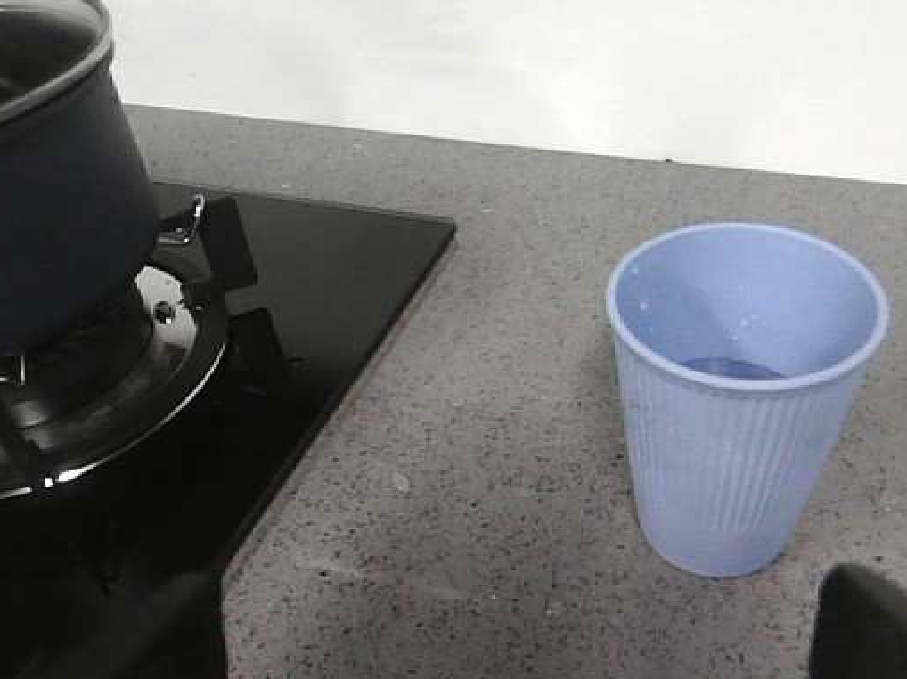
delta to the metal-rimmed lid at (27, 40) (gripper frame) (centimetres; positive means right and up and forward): -20, 8, 30
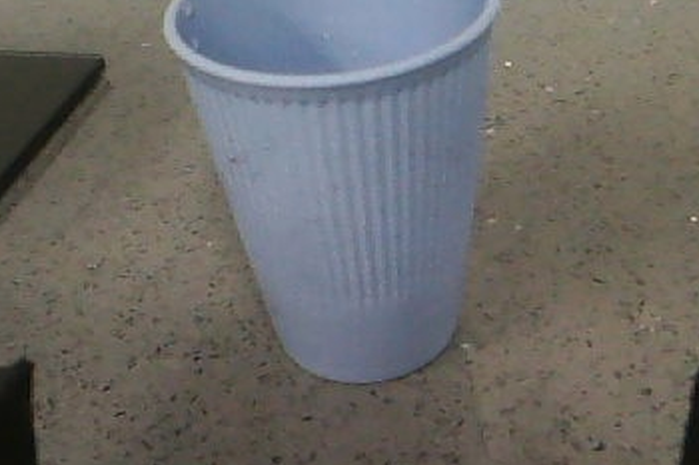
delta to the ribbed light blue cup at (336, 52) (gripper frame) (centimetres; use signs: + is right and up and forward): -1, 0, 17
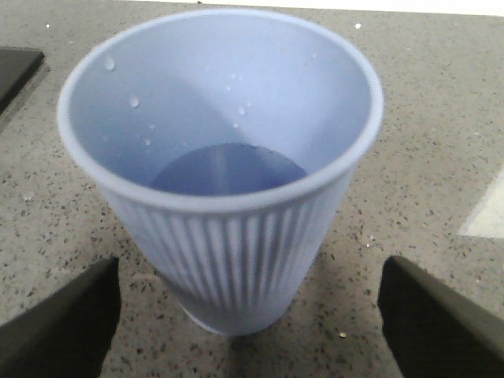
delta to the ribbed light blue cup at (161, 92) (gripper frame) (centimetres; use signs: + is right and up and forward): -3, 5, 4
